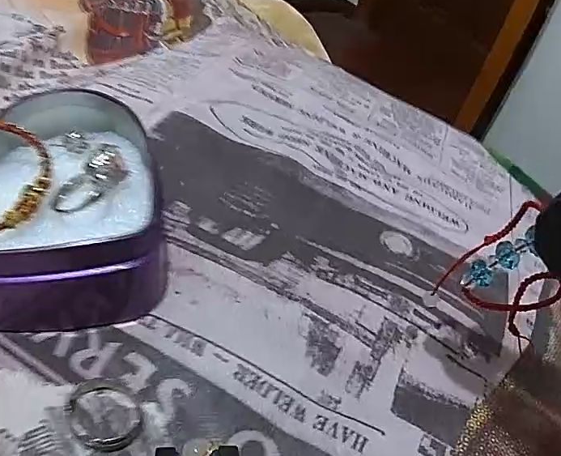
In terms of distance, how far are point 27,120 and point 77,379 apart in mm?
107

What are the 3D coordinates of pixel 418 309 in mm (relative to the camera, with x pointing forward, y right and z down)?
(171, 49, 27)

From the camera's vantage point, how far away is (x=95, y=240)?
0.129 meters

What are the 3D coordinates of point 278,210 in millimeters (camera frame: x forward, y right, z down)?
(197, -1, -7)

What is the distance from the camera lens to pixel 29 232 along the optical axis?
138 millimetres

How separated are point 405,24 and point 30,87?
6.429ft

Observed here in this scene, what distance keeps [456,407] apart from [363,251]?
2.68 inches

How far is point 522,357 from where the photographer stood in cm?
16.4

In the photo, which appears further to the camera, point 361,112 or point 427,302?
point 361,112

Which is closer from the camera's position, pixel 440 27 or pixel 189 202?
pixel 189 202

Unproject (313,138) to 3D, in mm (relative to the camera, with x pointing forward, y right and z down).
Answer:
(241, 17, -44)

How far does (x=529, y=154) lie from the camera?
112.3 cm

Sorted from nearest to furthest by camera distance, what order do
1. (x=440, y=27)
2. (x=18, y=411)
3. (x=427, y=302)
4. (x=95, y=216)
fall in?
(x=18, y=411)
(x=95, y=216)
(x=427, y=302)
(x=440, y=27)

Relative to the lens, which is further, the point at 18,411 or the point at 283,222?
the point at 283,222

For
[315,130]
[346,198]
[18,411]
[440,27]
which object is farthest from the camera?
[440,27]

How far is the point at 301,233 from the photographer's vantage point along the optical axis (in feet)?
0.620

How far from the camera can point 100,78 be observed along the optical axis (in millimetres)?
254

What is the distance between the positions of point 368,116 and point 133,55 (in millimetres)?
150

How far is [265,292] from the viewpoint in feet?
0.536

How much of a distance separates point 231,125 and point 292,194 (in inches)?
2.10

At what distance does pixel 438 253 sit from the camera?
0.644 feet

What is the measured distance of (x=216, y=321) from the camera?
151 mm

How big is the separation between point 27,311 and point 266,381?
2.95 inches
